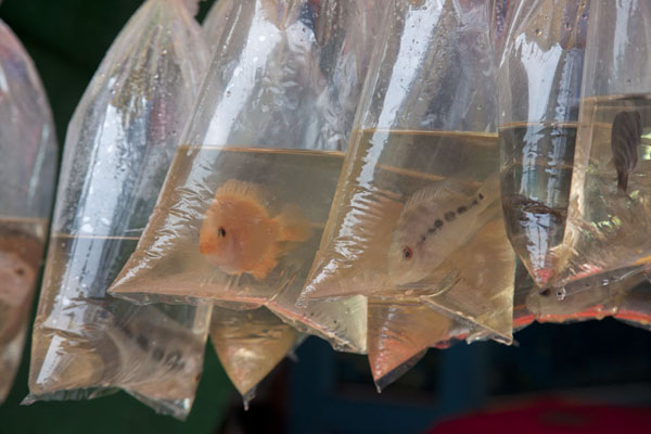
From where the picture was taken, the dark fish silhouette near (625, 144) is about 715 millimeters away.
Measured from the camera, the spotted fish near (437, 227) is 759 millimeters away.
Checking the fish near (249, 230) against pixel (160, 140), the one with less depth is the fish near (249, 230).
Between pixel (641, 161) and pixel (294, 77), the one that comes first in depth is pixel (641, 161).
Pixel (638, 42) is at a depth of 752 millimeters.
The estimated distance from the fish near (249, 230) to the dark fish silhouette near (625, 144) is 260 millimeters.
